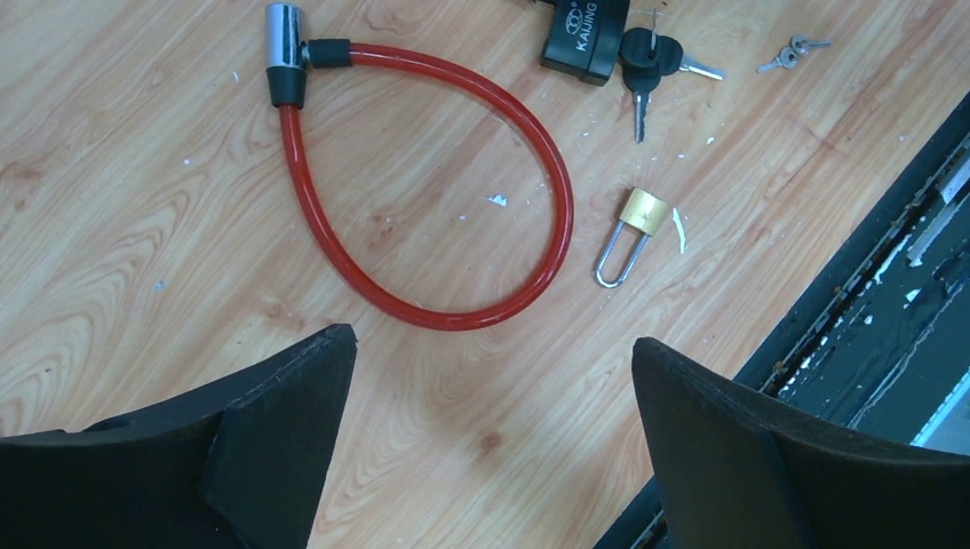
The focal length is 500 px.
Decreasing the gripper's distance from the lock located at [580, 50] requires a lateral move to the right.
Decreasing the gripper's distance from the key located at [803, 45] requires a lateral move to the right.
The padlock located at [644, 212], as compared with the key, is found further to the left in the image.
